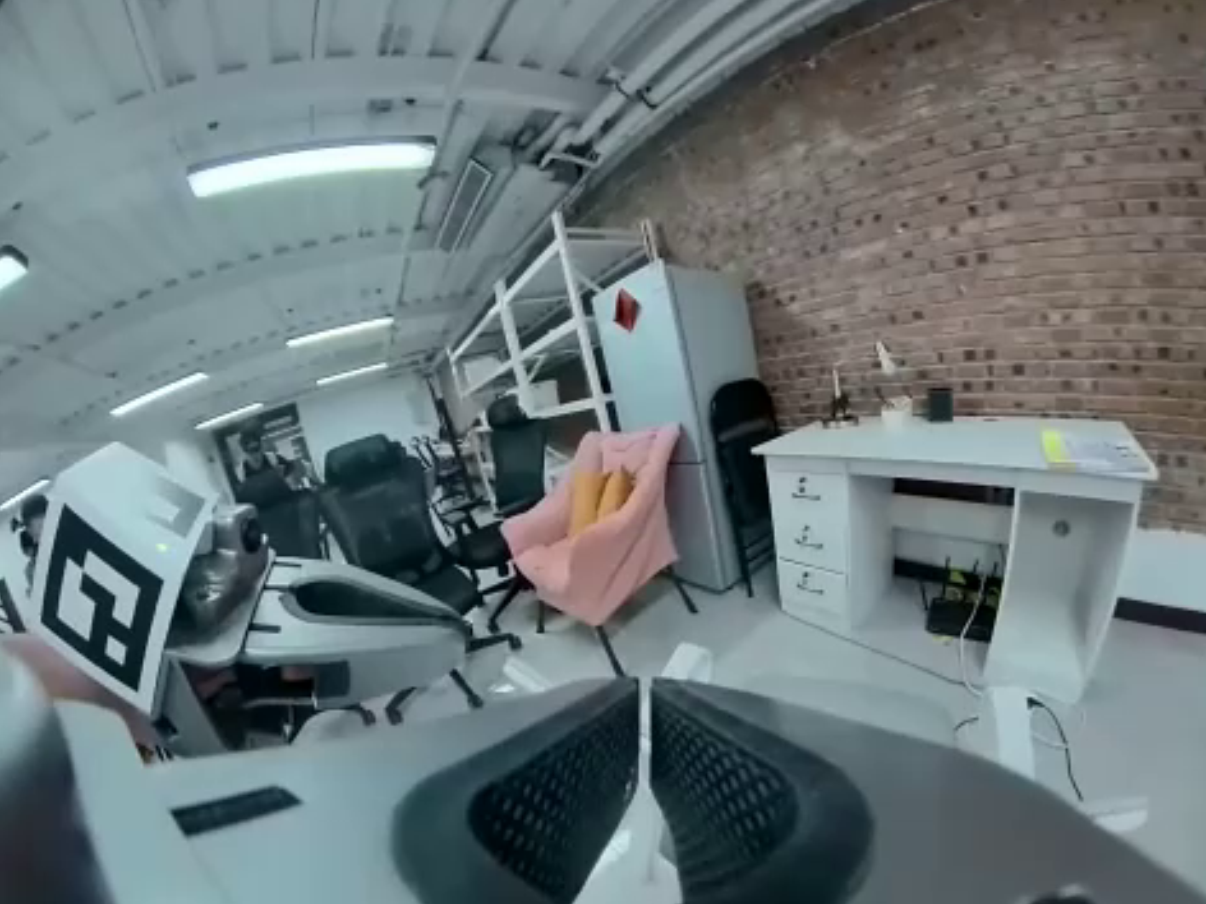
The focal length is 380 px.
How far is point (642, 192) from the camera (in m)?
2.099
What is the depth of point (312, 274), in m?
2.762
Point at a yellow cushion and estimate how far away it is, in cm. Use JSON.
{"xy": [586, 483], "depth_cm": 178.3}
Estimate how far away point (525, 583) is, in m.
2.095
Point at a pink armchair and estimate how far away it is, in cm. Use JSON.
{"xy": [586, 573], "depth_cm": 136.6}
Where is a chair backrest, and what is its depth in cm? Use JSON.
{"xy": [739, 409], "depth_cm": 170.2}
